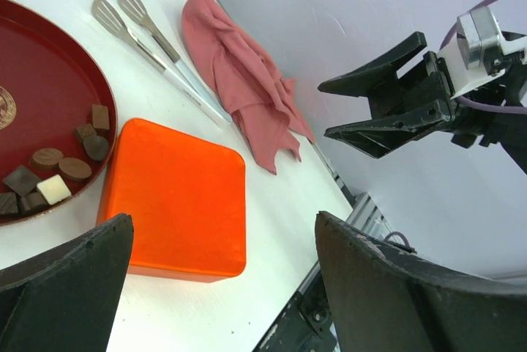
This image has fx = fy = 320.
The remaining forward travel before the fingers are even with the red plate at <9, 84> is 25 cm.
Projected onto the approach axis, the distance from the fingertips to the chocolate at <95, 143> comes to 21 cm.
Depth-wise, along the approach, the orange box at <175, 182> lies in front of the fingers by 17 cm.
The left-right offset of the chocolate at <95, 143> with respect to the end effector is 16 cm left.
